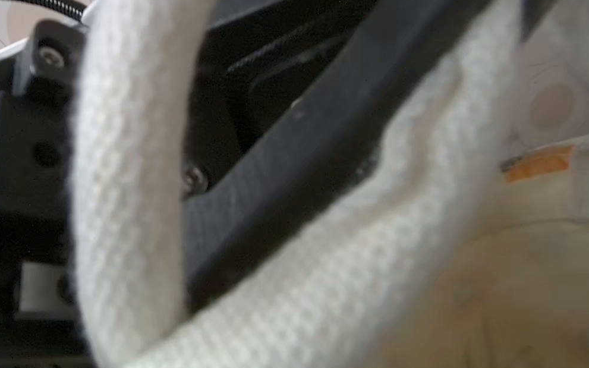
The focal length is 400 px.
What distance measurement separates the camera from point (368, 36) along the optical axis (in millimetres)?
63

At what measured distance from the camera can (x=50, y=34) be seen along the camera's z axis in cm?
8.3

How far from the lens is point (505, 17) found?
6.4cm

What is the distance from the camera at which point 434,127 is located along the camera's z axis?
0.202ft

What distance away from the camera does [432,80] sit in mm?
63

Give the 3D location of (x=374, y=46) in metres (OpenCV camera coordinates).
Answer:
(0.011, -0.019, 0.063)

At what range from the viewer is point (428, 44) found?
0.061 meters

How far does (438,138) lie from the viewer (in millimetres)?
61

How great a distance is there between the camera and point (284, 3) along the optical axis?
3.09 inches

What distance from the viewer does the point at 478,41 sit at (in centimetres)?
6.3
